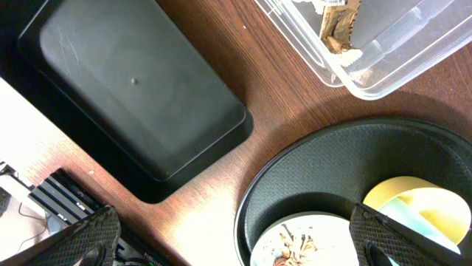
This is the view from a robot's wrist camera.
The side-to-side move that centers the gripper on the round tray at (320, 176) is 116 mm to the right.
The fingertips would come level with the round tray after a forward move of 201 mm.
